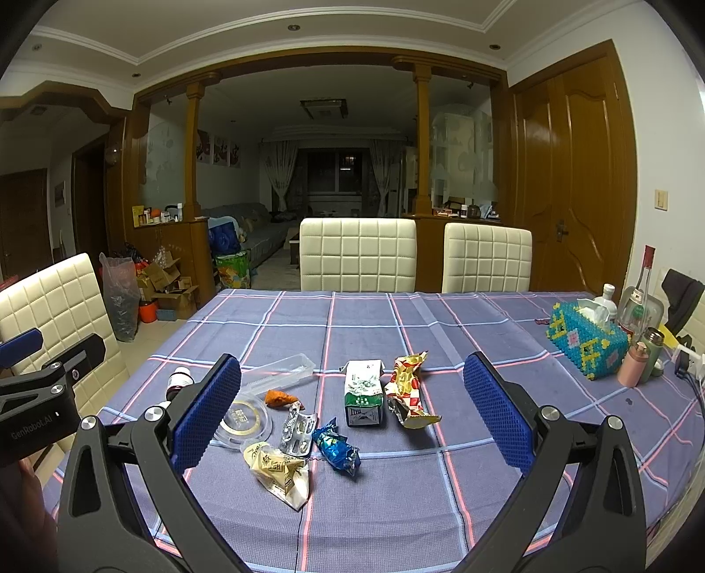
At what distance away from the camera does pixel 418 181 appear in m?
2.052

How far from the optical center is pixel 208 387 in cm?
8.6

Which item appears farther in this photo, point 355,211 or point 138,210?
point 355,211

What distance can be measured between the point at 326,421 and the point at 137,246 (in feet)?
9.169

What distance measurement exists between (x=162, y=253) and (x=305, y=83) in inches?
99.84

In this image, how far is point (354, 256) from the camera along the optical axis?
0.899 m

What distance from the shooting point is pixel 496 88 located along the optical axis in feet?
5.823

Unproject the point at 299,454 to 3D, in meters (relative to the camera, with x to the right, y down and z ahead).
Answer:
(-0.062, 0.201, 0.269)

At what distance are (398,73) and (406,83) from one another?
1.051 ft

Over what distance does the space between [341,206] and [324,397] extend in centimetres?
512.4

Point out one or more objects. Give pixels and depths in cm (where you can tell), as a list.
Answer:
- red-gold wrapper (408, 390): 34.8 cm
- blue foil wrapper (337, 448): 25.4 cm
- pink flask (632, 364)
- green-and-white carton (362, 392): 34.0 cm
- beaded tissue box (586, 340)
- blister pack (298, 430): 30.6 cm

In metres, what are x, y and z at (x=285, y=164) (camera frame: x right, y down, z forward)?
(-1.372, -2.457, 5.162)

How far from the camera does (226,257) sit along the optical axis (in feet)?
8.551

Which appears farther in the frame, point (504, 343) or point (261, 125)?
point (261, 125)

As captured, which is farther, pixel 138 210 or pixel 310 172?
pixel 310 172

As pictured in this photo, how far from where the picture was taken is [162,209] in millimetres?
2251

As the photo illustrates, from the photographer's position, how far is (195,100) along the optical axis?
1745 mm

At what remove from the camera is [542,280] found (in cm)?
159.6
